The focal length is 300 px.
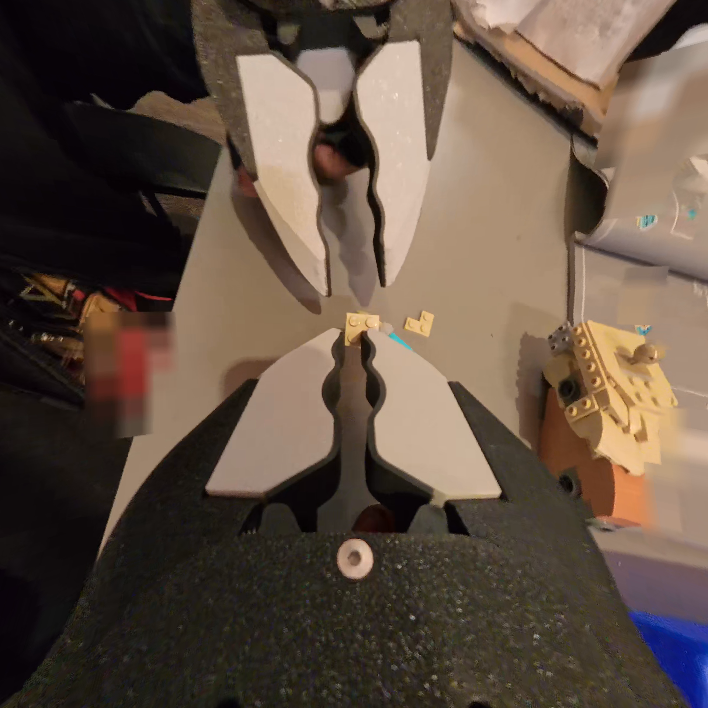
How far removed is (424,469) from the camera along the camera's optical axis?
0.225ft

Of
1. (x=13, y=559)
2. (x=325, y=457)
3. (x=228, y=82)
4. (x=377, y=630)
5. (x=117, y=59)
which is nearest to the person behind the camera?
(x=377, y=630)

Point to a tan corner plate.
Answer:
[362, 323]

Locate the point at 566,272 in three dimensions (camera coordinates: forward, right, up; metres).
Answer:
(0.219, 0.157, 0.060)

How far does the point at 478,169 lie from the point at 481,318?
132 millimetres

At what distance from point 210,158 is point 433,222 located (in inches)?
10.73

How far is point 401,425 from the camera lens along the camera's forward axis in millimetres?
80

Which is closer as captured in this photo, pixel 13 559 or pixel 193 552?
pixel 193 552

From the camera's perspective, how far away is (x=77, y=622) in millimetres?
45

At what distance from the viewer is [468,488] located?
65mm

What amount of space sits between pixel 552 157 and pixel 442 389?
0.918ft

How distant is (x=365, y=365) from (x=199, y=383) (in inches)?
3.94

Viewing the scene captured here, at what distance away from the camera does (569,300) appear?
0.691ft

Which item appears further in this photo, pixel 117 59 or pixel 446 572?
pixel 117 59

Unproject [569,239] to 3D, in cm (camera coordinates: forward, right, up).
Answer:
(22.9, 16.6, 8.8)

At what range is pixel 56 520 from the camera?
16.7 cm

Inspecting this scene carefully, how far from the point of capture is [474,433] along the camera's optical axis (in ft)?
0.26

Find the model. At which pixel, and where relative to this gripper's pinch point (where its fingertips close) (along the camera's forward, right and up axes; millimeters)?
[597, 402], offset (-7, 113, -32)

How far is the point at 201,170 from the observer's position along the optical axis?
32.4cm
